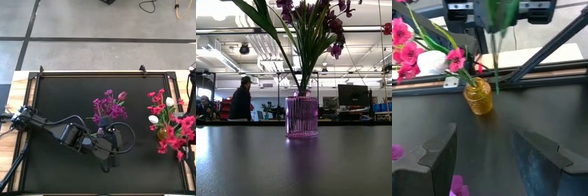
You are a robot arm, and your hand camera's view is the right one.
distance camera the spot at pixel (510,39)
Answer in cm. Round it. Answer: 229 centimetres
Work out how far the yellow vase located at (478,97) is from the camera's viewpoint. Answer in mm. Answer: 461 millimetres
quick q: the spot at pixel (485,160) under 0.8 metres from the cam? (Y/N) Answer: Y
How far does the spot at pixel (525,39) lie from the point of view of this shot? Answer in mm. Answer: 2236 millimetres
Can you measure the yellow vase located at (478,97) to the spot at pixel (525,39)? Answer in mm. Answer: 1970 millimetres
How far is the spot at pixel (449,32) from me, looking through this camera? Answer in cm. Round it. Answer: 44 centimetres
